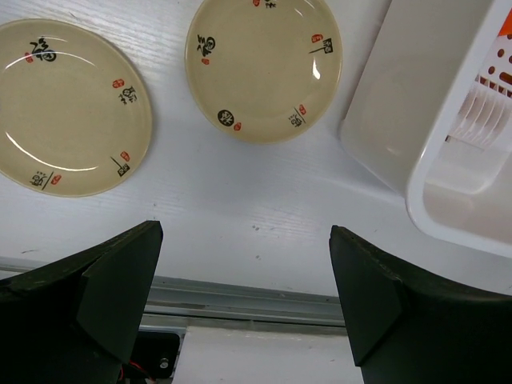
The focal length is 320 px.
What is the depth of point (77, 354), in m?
0.083
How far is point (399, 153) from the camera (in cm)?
21.2
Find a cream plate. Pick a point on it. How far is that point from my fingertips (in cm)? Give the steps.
Where the fingertips would meet: at (243, 230), depth ~ 14.9 cm
Cream plate: at (75, 108), depth ~ 28.4 cm
Ahead = object depth - fingertip depth = 28.4 - 14.9 = 13.5 cm
Right of the fingertips ~ -15.8 cm
Down from the fingertips ~ -9.5 cm
Distance = sqrt(ahead**2 + right**2 + down**2) = sqrt(13.5**2 + (-15.8)**2 + (-9.5)**2) = 22.9 cm
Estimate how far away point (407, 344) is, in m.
0.073
